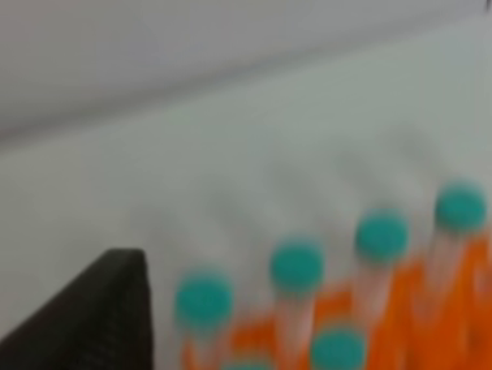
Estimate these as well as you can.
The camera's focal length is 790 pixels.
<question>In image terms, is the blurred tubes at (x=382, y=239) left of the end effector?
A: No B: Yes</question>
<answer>A</answer>
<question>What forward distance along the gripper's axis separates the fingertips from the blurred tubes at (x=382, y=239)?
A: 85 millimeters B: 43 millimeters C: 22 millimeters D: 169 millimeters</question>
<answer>D</answer>
